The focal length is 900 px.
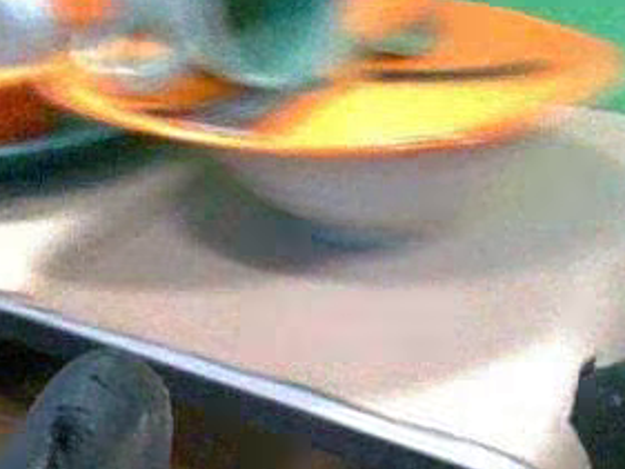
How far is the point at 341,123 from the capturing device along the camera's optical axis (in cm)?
35.3

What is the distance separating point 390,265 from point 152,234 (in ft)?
0.348

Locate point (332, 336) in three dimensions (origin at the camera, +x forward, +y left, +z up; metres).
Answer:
(0.325, -0.008, -0.038)

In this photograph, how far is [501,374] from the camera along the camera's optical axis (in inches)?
11.83

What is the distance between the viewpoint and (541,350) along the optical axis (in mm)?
312

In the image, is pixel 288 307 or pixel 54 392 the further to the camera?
pixel 288 307

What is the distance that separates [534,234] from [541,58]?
0.076 m

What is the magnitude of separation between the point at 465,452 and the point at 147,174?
241 mm

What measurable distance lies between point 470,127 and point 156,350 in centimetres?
13.3

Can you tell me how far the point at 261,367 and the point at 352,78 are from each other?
0.141 metres

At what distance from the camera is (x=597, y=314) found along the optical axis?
33.1cm

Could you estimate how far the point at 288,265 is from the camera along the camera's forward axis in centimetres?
37.0

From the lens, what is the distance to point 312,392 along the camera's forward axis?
0.296m

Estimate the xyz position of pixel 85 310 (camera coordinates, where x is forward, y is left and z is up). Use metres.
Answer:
(0.343, 0.086, -0.029)

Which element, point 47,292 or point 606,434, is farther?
point 47,292

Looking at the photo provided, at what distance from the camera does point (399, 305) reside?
0.342m

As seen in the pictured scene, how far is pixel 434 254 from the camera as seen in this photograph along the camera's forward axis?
378 mm

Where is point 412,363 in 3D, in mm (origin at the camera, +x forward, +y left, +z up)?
(308, -35, -45)

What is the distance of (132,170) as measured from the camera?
0.454 m

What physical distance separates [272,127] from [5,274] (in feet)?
0.412

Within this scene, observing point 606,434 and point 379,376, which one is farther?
point 379,376
